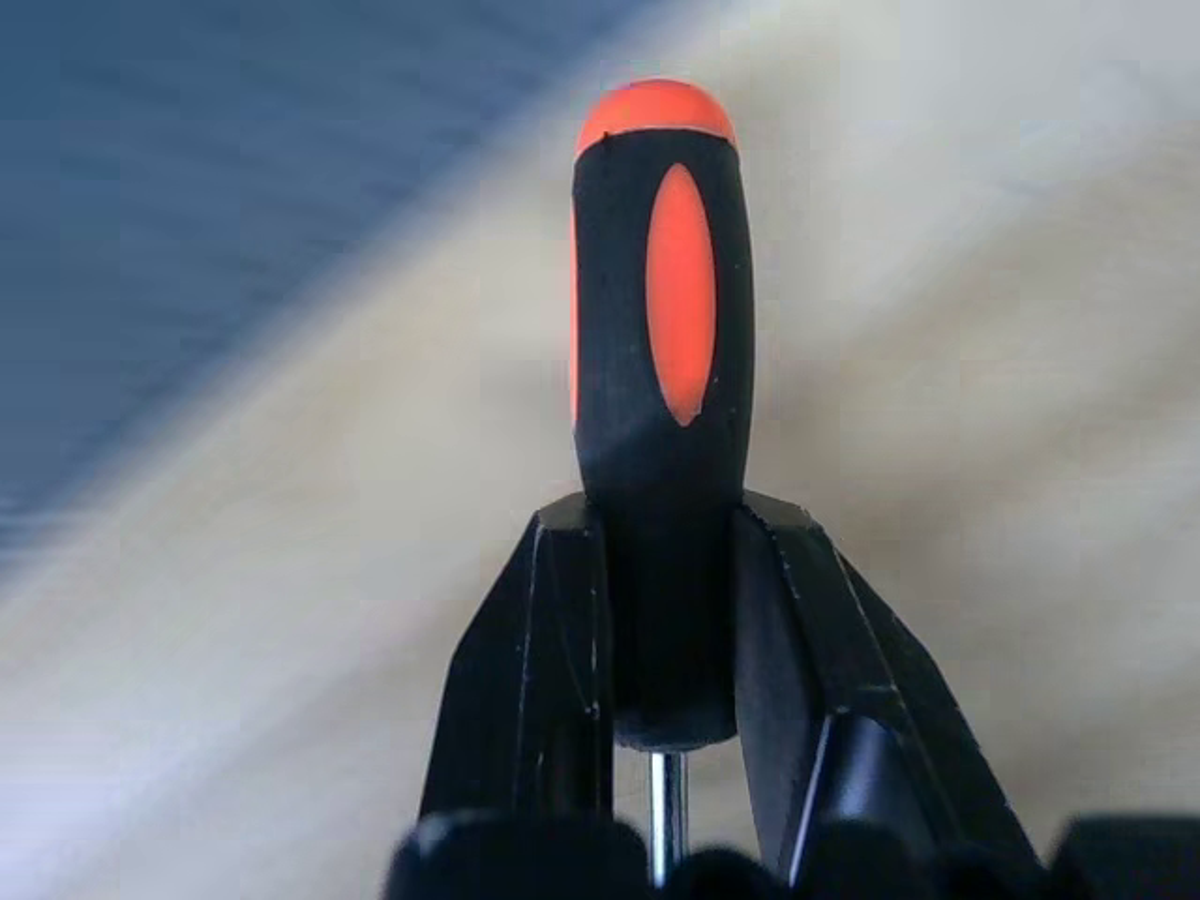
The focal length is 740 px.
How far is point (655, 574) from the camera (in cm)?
8.8
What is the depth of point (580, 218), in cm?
9.4
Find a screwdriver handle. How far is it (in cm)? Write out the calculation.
Location: (660, 233)
Edges: (661, 81), (661, 749)
Apparent span = 749 - 81 = 668 px
Real span ≈ 8.3 cm
Distance from the camera = focal length × real span / apparent span = 740 × 8.3 / 668 = 9.2 cm
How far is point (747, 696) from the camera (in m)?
0.082
